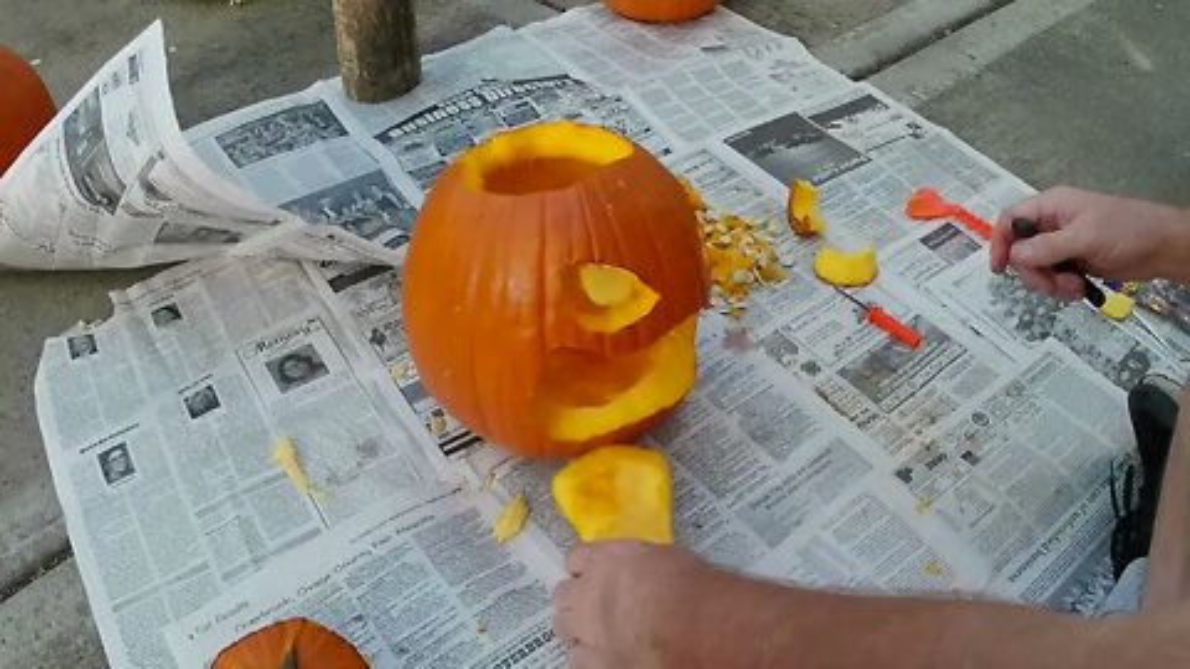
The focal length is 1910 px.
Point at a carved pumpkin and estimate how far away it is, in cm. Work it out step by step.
Position in the image: (556, 288)
Edges: (549, 454), (561, 122)
Apparent span = √((561 - 549)² + (454 - 122)²) = 332 px
Actual span ≈ 28.0 cm
Distance = focal length × actual span / apparent span = 1910 × 28.0 / 332 = 161.1 cm
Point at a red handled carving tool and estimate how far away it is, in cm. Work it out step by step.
Position in the image: (886, 320)
Edges: (834, 286), (921, 343)
Apparent span = √((921 - 834)² + (343 - 286)²) = 104 px
Actual span ≈ 10.0 cm
Distance = focal length × actual span / apparent span = 1910 × 10.0 / 104 = 183.7 cm
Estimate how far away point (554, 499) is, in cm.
167.8
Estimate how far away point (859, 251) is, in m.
1.937
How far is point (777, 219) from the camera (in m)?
1.978
